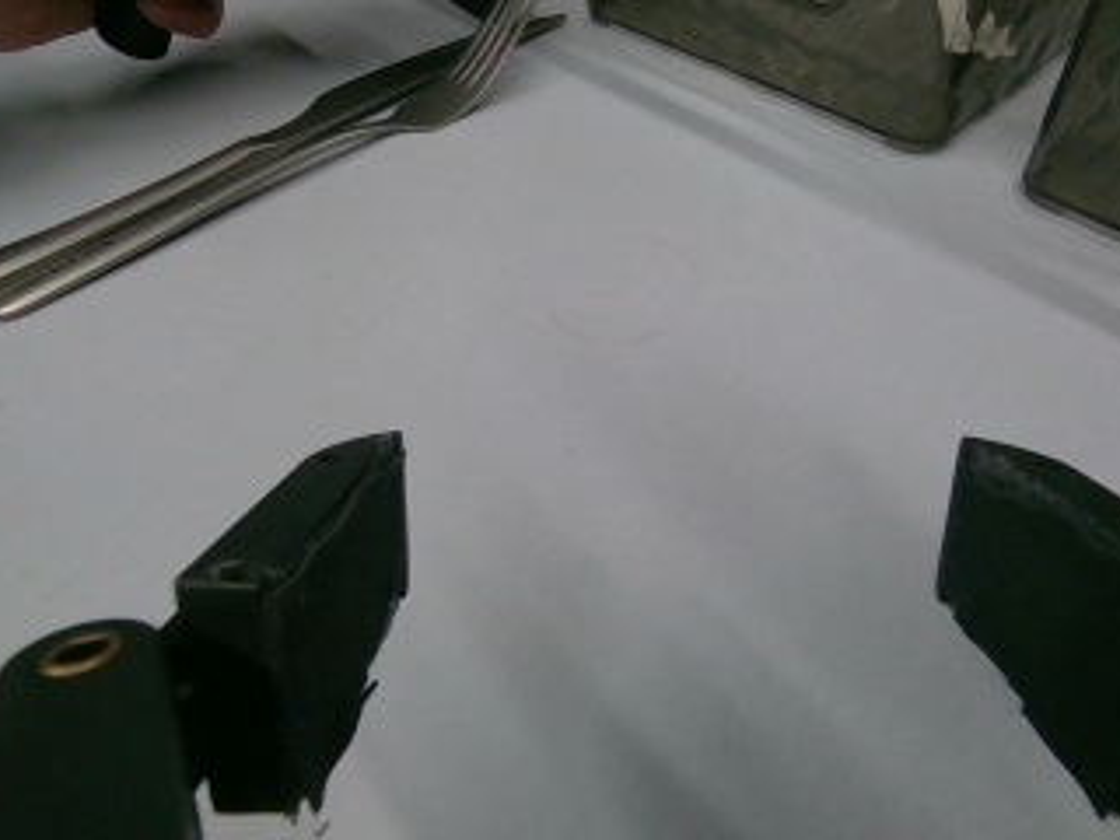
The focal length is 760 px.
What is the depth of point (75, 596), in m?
0.16
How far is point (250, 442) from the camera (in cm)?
17.7
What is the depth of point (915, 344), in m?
0.17
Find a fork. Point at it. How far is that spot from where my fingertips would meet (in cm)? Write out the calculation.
Where the fingertips would meet: at (657, 464), depth ≈ 11.2 cm
Fork: at (446, 99), depth ≈ 25.8 cm
Forward = object depth - fingertip depth = 25.8 - 11.2 = 14.6 cm
Right of the fingertips ≈ -6.0 cm
Down from the fingertips ≈ -11.5 cm
Distance = √(forward² + right² + down²) = √(14.6² + (-6.0)² + (-11.5)²) = 19.5 cm
